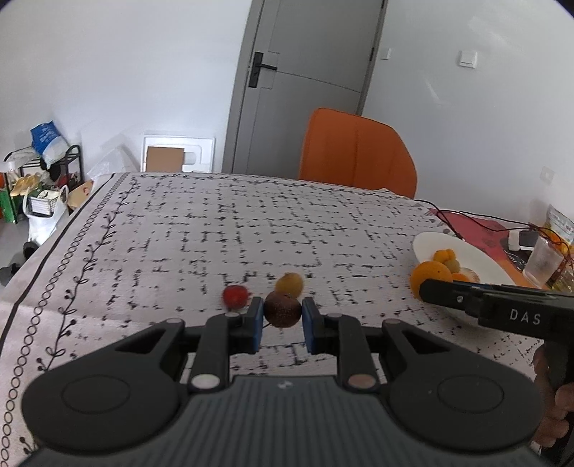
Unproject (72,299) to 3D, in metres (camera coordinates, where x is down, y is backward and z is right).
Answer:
(0.055, -0.184, -0.196)

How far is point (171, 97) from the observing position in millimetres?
1341

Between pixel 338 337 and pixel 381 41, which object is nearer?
pixel 338 337

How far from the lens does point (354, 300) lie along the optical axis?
0.274m

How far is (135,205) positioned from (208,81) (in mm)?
1368

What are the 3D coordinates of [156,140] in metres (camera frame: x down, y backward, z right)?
(-0.617, -1.443, -0.801)

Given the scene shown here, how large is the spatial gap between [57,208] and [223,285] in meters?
1.462

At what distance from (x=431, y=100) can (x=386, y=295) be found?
1.245m

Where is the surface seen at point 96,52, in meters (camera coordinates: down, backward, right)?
(-1.144, -1.007, -1.153)

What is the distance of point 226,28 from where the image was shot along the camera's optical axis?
117.9 centimetres

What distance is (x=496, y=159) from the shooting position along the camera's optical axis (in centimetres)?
75.7

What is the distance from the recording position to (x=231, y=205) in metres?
0.396

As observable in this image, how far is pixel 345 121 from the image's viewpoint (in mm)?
803

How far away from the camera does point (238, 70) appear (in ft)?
4.414

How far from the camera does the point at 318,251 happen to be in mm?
334

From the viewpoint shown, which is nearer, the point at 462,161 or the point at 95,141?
the point at 462,161

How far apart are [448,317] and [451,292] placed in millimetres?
171

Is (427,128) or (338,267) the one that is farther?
(427,128)

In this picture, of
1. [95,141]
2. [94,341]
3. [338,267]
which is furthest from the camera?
[95,141]

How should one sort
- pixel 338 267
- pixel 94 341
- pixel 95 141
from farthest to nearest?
pixel 95 141 > pixel 338 267 > pixel 94 341

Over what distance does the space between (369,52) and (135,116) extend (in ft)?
5.236

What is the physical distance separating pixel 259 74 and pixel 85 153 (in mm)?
1248

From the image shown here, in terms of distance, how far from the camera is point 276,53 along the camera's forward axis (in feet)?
4.381
